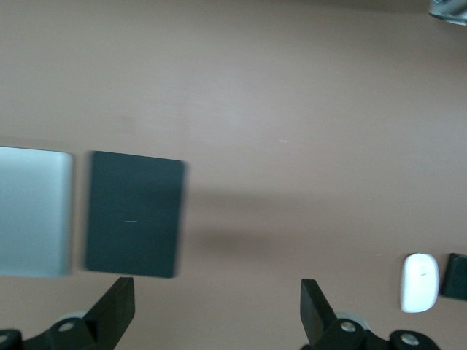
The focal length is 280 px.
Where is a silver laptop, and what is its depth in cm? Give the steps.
Pixel: (34, 175)
Edge pixels: (36, 149), (36, 276)
Apparent size = 276 - 149 = 127 px
True size ≈ 21.1 cm
Depth = focal length * true size / apparent size = 280 * 21.1 / 127 = 46.5 cm
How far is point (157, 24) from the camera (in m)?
0.44
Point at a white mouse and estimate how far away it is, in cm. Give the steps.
Pixel: (420, 275)
Edge pixels: (401, 282), (438, 282)
Apparent size = 438 - 401 = 37 px
True size ≈ 6.5 cm
Depth = focal length * true size / apparent size = 280 * 6.5 / 37 = 49.2 cm
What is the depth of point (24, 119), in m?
0.45
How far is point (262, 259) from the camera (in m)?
0.50
